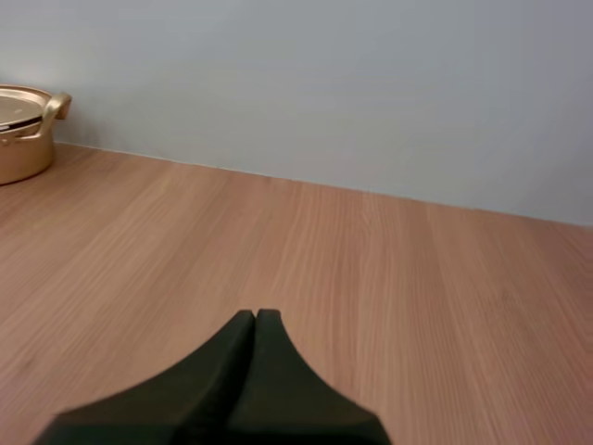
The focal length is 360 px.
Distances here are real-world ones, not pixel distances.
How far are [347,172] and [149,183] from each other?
25.7cm

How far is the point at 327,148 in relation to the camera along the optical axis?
466 mm

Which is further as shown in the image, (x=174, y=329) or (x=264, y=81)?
(x=264, y=81)

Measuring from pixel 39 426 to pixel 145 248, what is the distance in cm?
17.0

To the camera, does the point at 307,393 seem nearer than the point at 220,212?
Yes

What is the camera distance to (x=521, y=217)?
0.473m

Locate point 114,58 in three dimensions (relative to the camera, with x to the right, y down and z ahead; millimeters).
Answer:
(-229, -208, 442)

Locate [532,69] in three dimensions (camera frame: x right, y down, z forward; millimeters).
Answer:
(250, -168, 380)

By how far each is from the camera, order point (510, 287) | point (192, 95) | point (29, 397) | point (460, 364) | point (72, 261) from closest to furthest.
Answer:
1. point (29, 397)
2. point (460, 364)
3. point (72, 261)
4. point (510, 287)
5. point (192, 95)

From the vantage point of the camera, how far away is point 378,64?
400 millimetres

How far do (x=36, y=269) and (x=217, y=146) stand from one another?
0.846 ft

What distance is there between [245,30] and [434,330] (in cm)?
36.9

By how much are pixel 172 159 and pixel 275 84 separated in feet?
0.617

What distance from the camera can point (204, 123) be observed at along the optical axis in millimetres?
473

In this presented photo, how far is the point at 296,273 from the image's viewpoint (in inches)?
13.54

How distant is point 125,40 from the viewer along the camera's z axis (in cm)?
42.8

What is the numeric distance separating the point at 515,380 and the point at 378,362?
0.343 feet

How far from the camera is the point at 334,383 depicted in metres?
0.253

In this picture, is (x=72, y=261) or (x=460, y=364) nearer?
(x=460, y=364)

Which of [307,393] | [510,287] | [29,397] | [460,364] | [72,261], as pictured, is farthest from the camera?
[510,287]

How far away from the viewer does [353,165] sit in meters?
0.473

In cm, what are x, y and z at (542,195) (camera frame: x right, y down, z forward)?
(31.3, -4.0, 45.6)

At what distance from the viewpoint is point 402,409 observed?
9.55 inches
